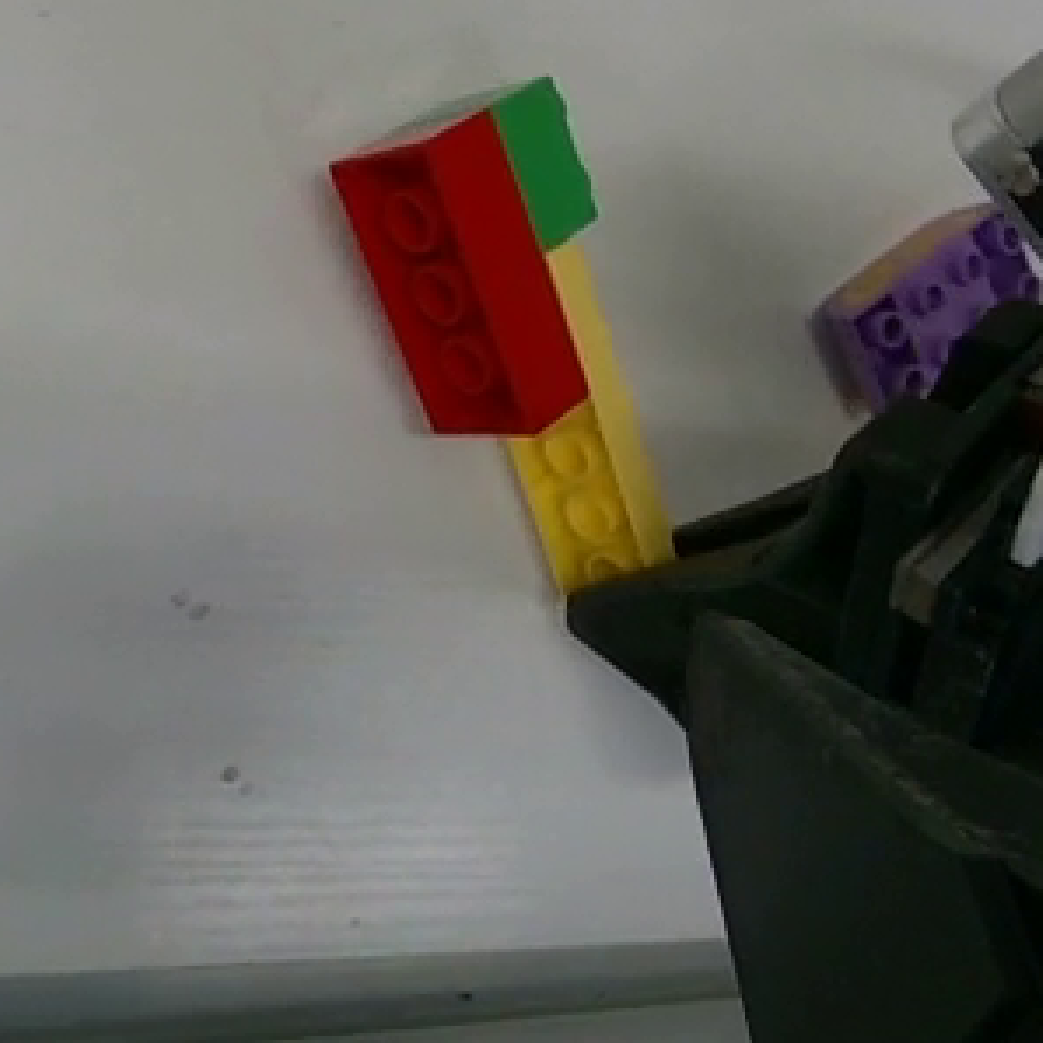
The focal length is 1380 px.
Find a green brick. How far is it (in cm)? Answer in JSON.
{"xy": [537, 120], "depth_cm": 28.5}
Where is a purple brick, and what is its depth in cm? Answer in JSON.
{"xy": [894, 330], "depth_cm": 35.3}
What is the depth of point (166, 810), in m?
0.306
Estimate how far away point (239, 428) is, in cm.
30.3
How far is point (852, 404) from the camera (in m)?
0.374
